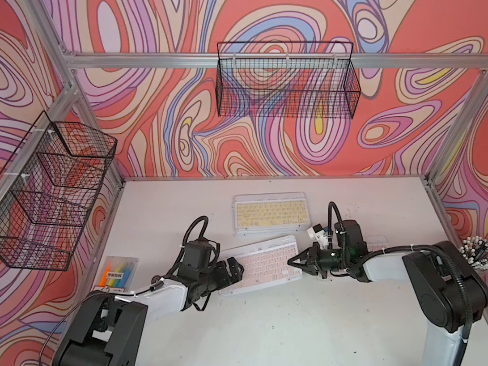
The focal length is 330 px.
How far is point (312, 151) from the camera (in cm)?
118.8
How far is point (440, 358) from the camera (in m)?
0.594
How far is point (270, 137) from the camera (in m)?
1.137
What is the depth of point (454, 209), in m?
1.152
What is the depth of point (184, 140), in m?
1.140
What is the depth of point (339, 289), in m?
0.950
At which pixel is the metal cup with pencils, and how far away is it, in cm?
(481, 252), 84.4 cm
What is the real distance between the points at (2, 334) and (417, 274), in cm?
85.5
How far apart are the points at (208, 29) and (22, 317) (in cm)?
85.1
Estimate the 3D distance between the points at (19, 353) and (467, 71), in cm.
138.2
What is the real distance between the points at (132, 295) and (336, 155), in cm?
88.5
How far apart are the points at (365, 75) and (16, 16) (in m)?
0.903
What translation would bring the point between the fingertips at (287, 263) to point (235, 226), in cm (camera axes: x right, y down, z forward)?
-16.0, -9.9, 13.0
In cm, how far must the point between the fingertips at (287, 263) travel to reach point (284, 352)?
23.3
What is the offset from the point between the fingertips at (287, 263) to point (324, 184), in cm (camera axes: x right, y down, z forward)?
16.5, -25.1, 29.5
